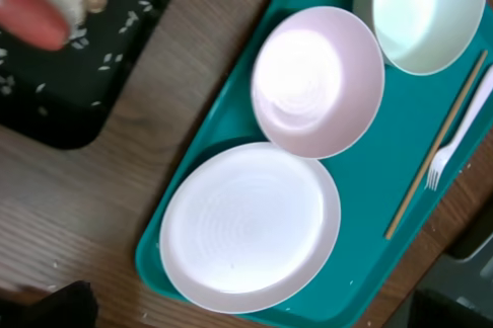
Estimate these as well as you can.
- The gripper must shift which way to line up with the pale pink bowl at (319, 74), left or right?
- right
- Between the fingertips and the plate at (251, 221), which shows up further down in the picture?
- the fingertips
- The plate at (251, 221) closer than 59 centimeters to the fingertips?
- yes
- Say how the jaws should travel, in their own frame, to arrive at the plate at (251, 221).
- left 0.002 meters, down 0.113 meters, forward 0.218 meters
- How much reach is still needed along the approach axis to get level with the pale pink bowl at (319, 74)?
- about 0.242 meters
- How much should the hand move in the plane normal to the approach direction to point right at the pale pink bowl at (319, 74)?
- right 0.060 meters, up 0.029 meters
